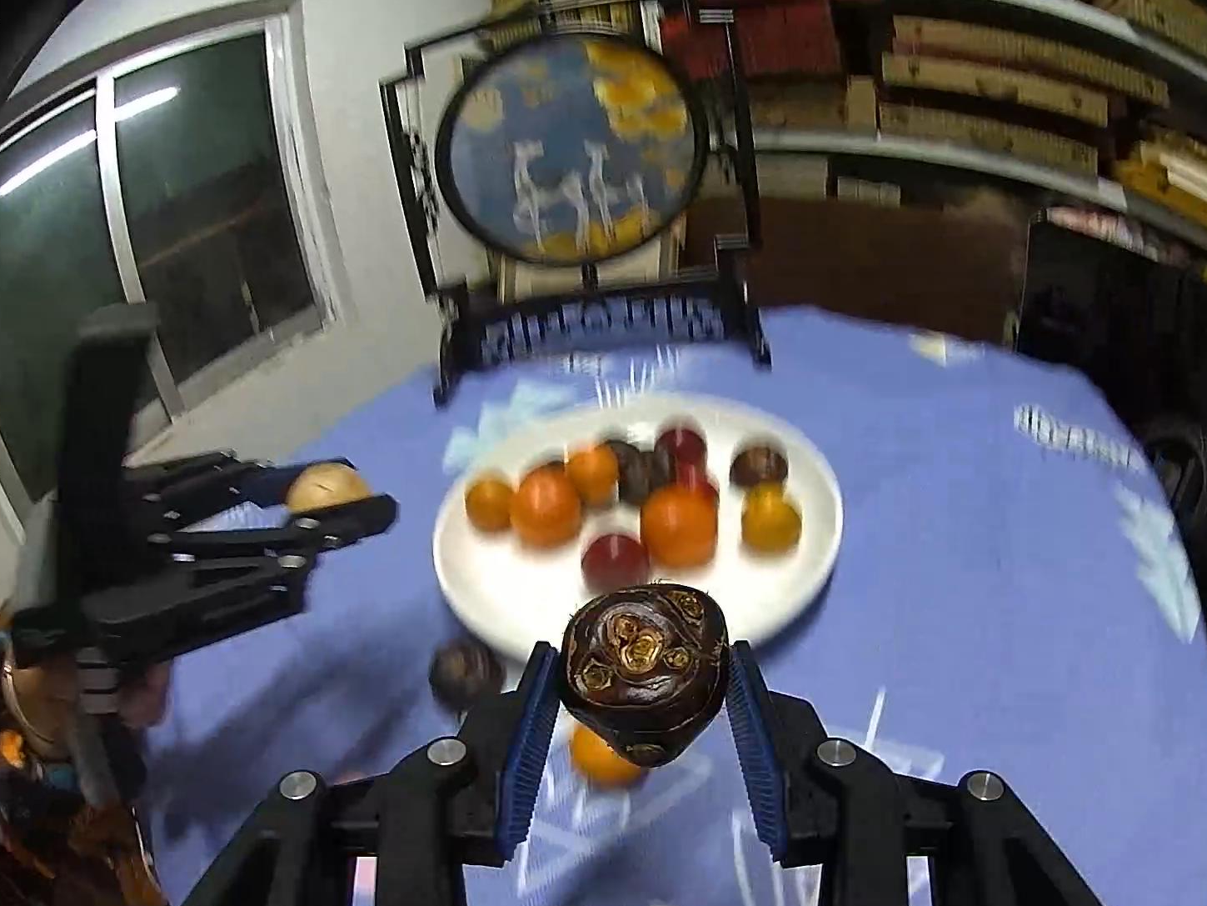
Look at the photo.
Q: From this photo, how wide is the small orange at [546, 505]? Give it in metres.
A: 0.046 meters
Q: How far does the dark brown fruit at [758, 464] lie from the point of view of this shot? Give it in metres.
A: 0.340 meters
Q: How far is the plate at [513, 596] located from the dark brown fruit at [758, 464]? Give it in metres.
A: 0.181 meters
